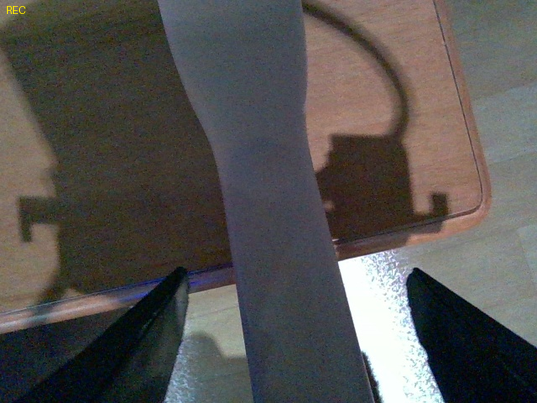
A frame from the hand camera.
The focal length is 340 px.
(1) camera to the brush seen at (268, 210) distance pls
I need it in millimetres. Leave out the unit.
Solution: 94
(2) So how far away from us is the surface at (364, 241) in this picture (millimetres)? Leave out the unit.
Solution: 136
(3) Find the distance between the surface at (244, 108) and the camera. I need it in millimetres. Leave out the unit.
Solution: 102
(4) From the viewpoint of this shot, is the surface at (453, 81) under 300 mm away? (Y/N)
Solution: Y
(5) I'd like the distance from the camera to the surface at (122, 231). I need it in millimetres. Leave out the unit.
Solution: 144
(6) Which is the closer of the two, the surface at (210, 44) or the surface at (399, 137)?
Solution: surface at (210, 44)
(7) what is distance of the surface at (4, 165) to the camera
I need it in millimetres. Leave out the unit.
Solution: 148
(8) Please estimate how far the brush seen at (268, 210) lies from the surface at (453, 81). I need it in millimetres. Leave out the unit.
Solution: 99
